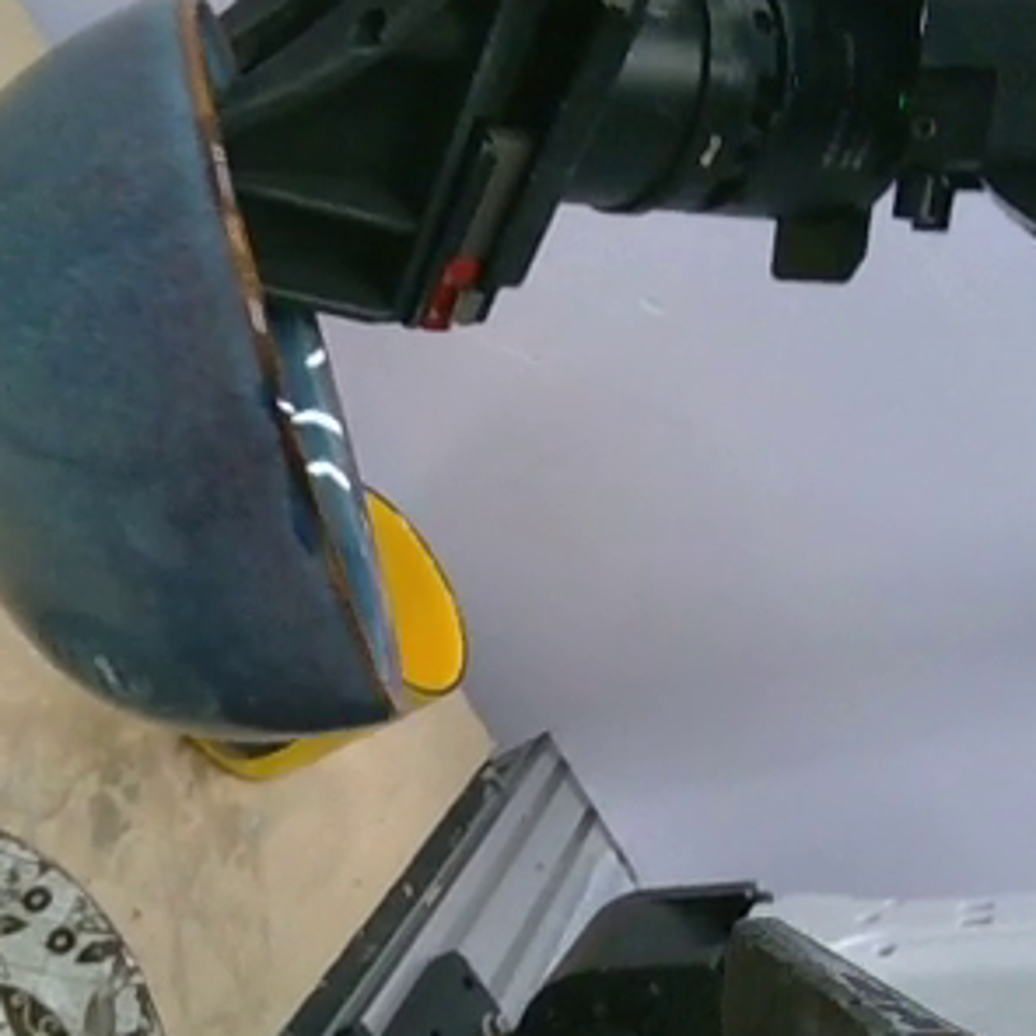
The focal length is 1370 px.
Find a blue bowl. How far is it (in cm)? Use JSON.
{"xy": [138, 449], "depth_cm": 20.5}
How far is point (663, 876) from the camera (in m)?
0.73
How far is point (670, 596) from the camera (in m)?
0.67
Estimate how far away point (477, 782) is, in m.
0.67
